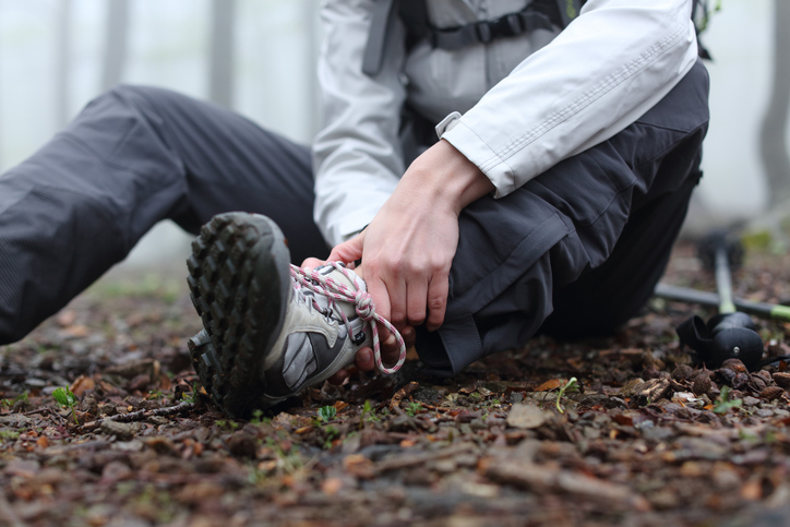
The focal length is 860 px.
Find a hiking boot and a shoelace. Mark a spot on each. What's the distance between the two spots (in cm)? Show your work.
Hiking boot: pixel (270, 315), depth: about 60.3 cm
Shoelace: pixel (357, 302), depth: about 68.2 cm
Offset across the image: about 5.8 cm
Depth offset = 68.2 - 60.3 = 7.9 cm
Total distance = sqrt(offset across the image^2 + depth offset^2) = sqrt(5.8^2 + 7.9^2) = 9.8 cm
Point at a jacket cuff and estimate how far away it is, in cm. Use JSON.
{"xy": [477, 153], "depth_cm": 68.4}
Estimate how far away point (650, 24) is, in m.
0.70
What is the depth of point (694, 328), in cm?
81.5
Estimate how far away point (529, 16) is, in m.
0.84
